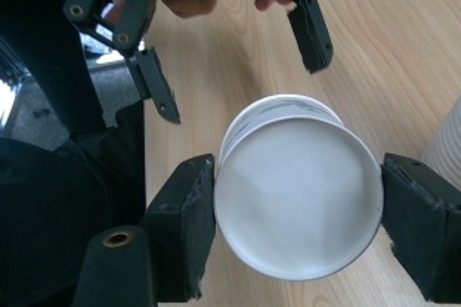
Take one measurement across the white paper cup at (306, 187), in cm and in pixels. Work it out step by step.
True size ~ 4.8 cm
Edge pixels: (216, 187), (381, 187)
Apparent size = 381 - 216 = 165 px
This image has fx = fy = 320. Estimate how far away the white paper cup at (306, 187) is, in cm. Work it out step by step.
Distance = focal length * true size / apparent size = 320 * 4.8 / 165 = 9.3 cm
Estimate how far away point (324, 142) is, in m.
0.09
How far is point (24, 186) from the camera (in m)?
0.27
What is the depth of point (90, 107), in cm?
49.4
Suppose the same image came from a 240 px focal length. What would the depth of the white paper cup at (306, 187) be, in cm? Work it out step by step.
Distance = focal length * true size / apparent size = 240 * 4.8 / 165 = 7.0 cm
